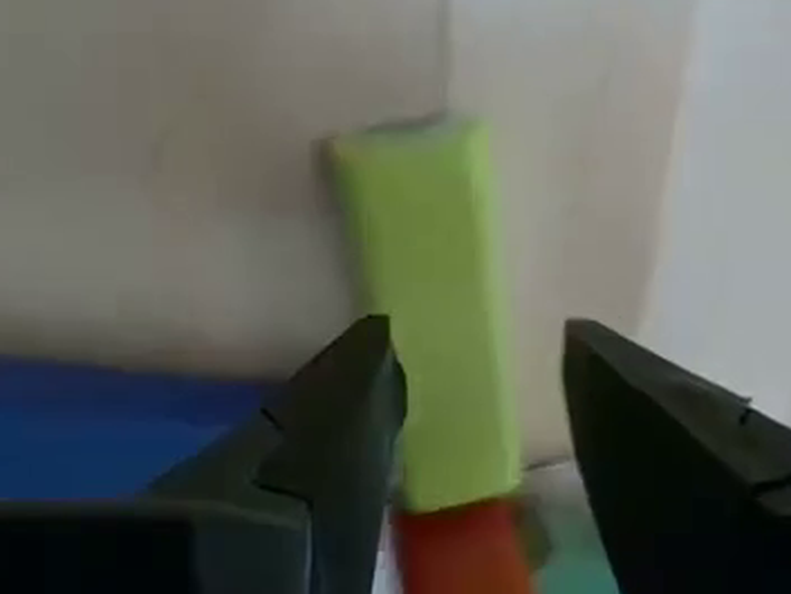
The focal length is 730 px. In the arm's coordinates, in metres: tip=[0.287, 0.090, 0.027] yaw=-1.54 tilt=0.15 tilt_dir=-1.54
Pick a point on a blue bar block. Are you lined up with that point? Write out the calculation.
Blue bar block: pixel (36, 429)
Spot straight below the gripper: (461, 289)
Error right in the image ≈ -0.074 m
Error up in the image ≈ -0.022 m
Image right, in the arm's axes = (cos(yaw), sin(yaw)) = (cos(-1.54), sin(-1.54)) = (0.031, -1.000)
Image up, in the arm's axes = (-sin(yaw), cos(yaw)) = (1.000, 0.031)
Move = error right * image right + error up * image up = -0.074 * (0.031, -1.000) + (-0.022) * (1.000, 0.031) = (-0.024, 0.073) m
Target = tip + move = (0.287, 0.090) + (-0.024, 0.073) = (0.263, 0.163) m
Distance to move = sqrt((-0.024)^2 + 0.073^2) = 0.077 m
Lined up (within 0.02 m)? 0.077 >= 0.02, so no
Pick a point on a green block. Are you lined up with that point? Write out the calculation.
Green block: pixel (415, 173)
Spot straight below the gripper: (461, 289)
Error right in the image ≈ -0.008 m
Error up in the image ≈ 0.021 m
Image right, in the arm's axes = (cos(yaw), sin(yaw)) = (cos(-1.54), sin(-1.54)) = (0.031, -1.000)
Image up, in the arm's axes = (-sin(yaw), cos(yaw)) = (1.000, 0.031)
Move = error right * image right + error up * image up = -0.008 * (0.031, -1.000) + 0.021 * (1.000, 0.031) = (0.021, 0.009) m
Target = tip + move = (0.287, 0.090) + (0.021, 0.009) = (0.308, 0.099) m
Distance to move = sqrt(0.021^2 + 0.009^2) = 0.023 m
Lined up (within 0.02 m)? 0.023 >= 0.02, so no
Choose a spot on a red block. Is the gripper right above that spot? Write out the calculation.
Red block: pixel (464, 579)
Spot straight below the gripper: (461, 289)
Error right in the image ≈ 0.000 m
Error up in the image ≈ -0.059 m
Image right, in the arm's axes = (cos(yaw), sin(yaw)) = (cos(-1.54), sin(-1.54)) = (0.031, -1.000)
Image up, in the arm's axes = (-sin(yaw), cos(yaw)) = (1.000, 0.031)
Move = error right * image right + error up * image up = 0.000 * (0.031, -1.000) + (-0.059) * (1.000, 0.031) = (-0.059, -0.002) m
Target = tip + move = (0.287, 0.090) + (-0.059, -0.002) = (0.228, 0.088) m
Distance to move = sqrt((-0.059)^2 + (-0.002)^2) = 0.059 m
Lined up (within 0.02 m)? 0.059 >= 0.02, so no
